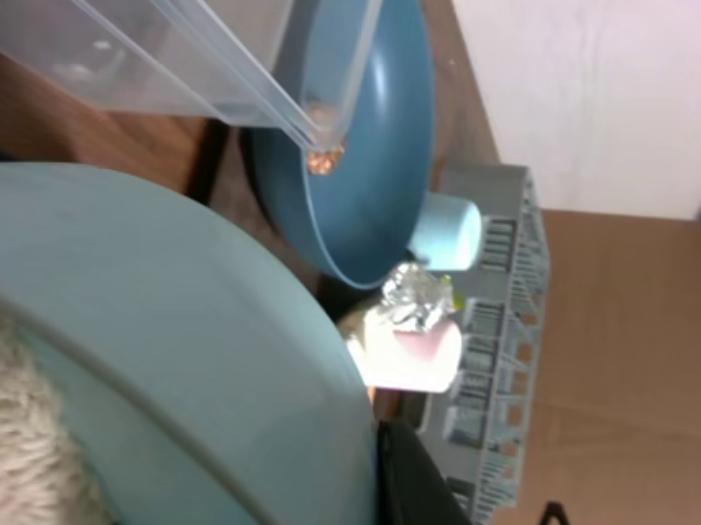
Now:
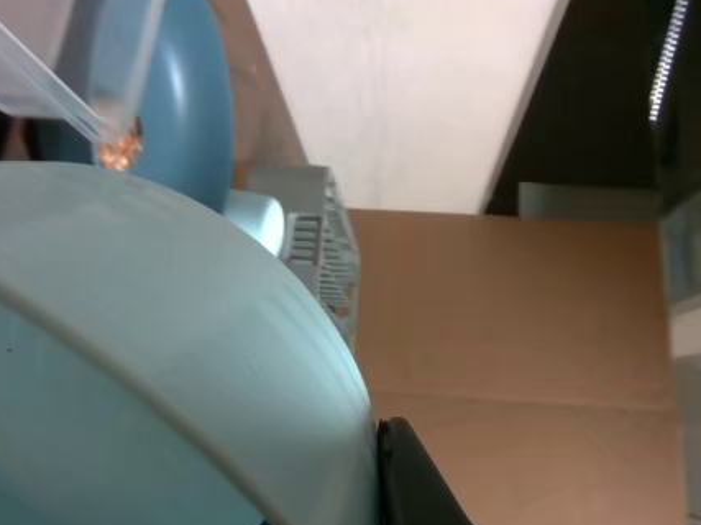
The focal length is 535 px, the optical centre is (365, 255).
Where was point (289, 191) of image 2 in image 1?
[485, 192]
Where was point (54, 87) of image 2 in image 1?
[275, 95]
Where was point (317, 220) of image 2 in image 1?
[513, 224]
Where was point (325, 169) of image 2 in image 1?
[524, 169]
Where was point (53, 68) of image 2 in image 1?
[273, 74]
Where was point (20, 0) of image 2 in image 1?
[244, 6]
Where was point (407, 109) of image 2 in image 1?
[620, 100]
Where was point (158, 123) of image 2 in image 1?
[361, 125]
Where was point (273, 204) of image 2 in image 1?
[472, 209]
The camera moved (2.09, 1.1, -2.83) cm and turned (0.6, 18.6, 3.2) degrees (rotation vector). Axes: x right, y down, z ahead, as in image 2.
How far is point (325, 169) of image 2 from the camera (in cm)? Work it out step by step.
Match in image 1: (524, 169)
Lens distortion: small
Corrected for the turn = (524, 169) rotated by (-0.6, -18.6, -3.2) degrees = (341, 174)
Disparity in x = 341 − 325 = 16 px
Pixels from centre = 341 − 365 = -24 px
Depth = (focal length × move right − pixels from centre × move ahead) ÷ disparity = (535 × 2.09 − (-24) × (-2.83)) ÷ 16 = (1118.15 − 67.92) ÷ 16 = 1050.23 ÷ 16 = 65.6 cm
